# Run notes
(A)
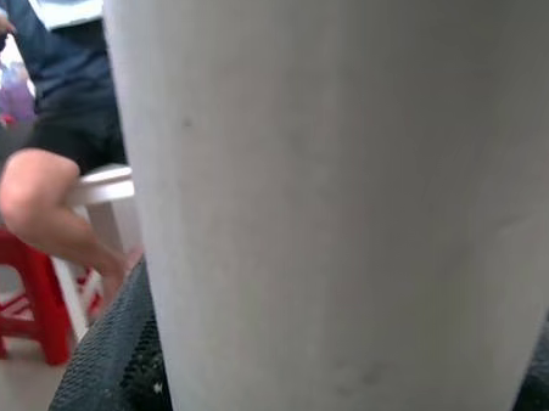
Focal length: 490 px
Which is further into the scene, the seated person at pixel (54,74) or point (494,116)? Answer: The seated person at pixel (54,74).
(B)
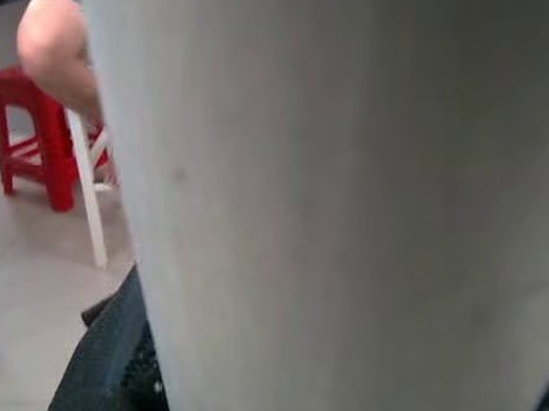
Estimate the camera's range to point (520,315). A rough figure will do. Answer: 54 mm.
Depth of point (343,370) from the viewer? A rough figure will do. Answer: 58 mm.
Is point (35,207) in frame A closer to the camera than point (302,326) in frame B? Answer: No.
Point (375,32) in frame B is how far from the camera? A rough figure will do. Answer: 40 mm.
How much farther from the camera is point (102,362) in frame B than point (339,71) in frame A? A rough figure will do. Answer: 23 mm.
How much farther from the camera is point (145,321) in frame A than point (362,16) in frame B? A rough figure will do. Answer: 26 mm.
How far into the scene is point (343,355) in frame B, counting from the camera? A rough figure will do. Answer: 57 mm.
